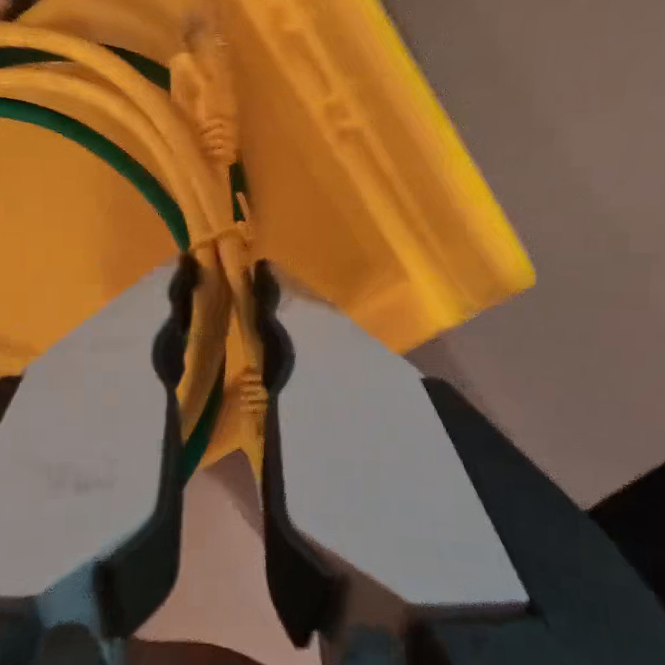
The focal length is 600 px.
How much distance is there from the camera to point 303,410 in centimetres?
9.0

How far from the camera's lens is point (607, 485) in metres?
0.223

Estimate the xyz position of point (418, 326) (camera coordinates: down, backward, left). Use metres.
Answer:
(-0.001, -0.125, -0.015)

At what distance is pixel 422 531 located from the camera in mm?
75

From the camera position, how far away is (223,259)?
0.438 ft

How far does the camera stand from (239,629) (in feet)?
0.747

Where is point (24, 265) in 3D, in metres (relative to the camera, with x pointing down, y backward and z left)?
(-0.023, -0.191, 0.108)

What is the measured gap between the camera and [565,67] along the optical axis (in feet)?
0.650

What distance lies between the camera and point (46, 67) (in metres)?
0.150

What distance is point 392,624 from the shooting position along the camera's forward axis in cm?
6.7

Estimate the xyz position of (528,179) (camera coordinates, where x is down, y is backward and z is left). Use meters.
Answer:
(-0.049, -0.204, -0.059)

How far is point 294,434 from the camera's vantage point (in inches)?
3.36
